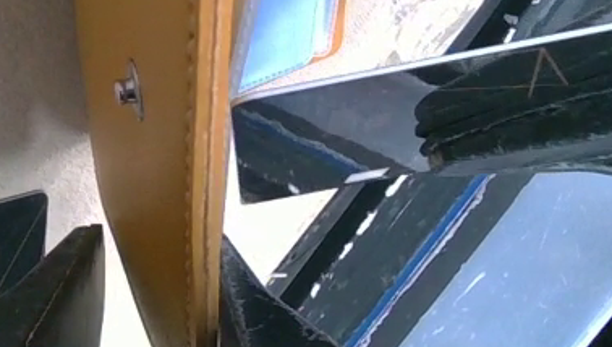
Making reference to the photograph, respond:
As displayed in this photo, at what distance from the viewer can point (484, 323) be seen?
1.532ft

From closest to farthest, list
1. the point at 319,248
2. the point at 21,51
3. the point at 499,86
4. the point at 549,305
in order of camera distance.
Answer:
the point at 499,86 < the point at 21,51 < the point at 319,248 < the point at 549,305

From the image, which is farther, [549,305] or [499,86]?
[549,305]

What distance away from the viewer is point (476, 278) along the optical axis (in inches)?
15.93

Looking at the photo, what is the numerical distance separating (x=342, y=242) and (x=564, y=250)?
260mm

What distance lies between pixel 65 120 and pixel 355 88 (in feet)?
0.241

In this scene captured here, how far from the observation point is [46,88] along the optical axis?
0.148 m

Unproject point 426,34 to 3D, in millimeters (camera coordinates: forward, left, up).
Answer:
(249, -41, 48)

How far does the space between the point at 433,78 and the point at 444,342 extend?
1.112ft

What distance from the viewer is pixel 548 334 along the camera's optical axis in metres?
0.608

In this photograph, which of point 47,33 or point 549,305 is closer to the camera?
point 47,33

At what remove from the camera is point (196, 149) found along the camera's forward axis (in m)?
0.093

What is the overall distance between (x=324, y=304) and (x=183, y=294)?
0.200 metres

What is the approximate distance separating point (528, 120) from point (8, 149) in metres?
0.107

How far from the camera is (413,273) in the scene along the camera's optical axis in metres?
0.339

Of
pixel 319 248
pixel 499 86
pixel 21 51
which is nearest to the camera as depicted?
pixel 499 86

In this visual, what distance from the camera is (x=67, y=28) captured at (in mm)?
143

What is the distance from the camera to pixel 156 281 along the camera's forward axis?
0.119 m

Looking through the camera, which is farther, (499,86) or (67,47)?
(67,47)

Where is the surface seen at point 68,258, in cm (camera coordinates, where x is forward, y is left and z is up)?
(11.5, 4.1, -1.5)

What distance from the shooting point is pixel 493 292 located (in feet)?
1.451

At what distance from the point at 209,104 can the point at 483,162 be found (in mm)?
51

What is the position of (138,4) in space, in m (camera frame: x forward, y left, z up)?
(0.100, 0.025, 0.025)
